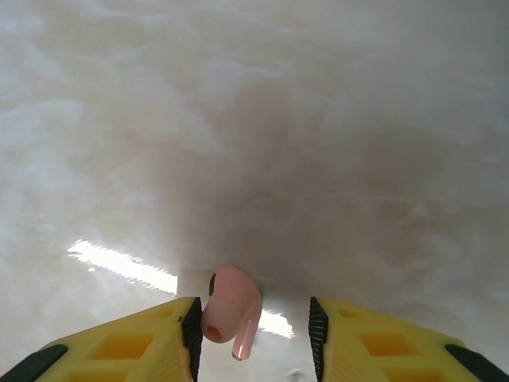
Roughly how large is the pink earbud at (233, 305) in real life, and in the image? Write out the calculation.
Real size ≈ 2.2 cm
Opposite edges: (224, 342), (242, 271)
Apparent size = √((242 - 224)² + (342 - 271)²) = 73 px
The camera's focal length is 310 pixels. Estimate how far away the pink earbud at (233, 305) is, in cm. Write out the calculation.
Depth = focal length × real size / apparent size = 310 × 2.2 / 73 = 9.3 cm
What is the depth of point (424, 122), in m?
0.089
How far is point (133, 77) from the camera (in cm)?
9.4
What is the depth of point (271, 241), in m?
0.100
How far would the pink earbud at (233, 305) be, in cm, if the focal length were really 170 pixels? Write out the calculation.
Depth = focal length × real size / apparent size = 170 × 2.2 / 73 = 5.1 cm
